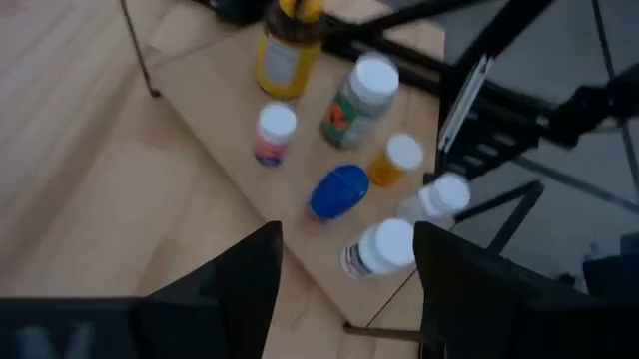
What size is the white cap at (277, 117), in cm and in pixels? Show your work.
True size ≈ 4.3 cm
Endpoints: (271, 143), (281, 103)
Size in pixels = √((281 - 271)² + (143 - 103)²) = 41 px
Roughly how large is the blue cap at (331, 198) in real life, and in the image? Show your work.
True size ≈ 6.3 cm
Endpoints: (315, 215), (361, 169)
Size in pixels = √((361 - 315)² + (215 - 169)²) = 65 px
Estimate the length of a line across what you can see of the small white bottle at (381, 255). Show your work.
True size ≈ 4.8 cm
Endpoints: (368, 227), (390, 273)
Size in pixels = √((390 - 368)² + (273 - 227)²) = 51 px
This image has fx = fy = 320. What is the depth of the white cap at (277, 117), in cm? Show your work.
Depth = focal length · true size / size in pixels = 320 · 4.3 / 41 = 33.6 cm
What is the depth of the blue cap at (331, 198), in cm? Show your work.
Depth = focal length · true size / size in pixels = 320 · 6.3 / 65 = 31.0 cm
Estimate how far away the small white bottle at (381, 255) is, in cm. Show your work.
Depth = focal length · true size / size in pixels = 320 · 4.8 / 51 = 30.1 cm
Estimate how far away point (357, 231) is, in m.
0.39
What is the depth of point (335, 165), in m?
0.42
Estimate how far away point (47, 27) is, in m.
0.44
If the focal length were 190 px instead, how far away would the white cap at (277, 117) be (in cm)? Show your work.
Depth = focal length · true size / size in pixels = 190 · 4.3 / 41 = 19.9 cm
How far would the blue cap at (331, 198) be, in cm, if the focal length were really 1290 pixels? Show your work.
Depth = focal length · true size / size in pixels = 1290 · 6.3 / 65 = 125.0 cm
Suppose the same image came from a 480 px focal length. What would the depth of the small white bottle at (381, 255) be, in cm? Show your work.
Depth = focal length · true size / size in pixels = 480 · 4.8 / 51 = 45.2 cm
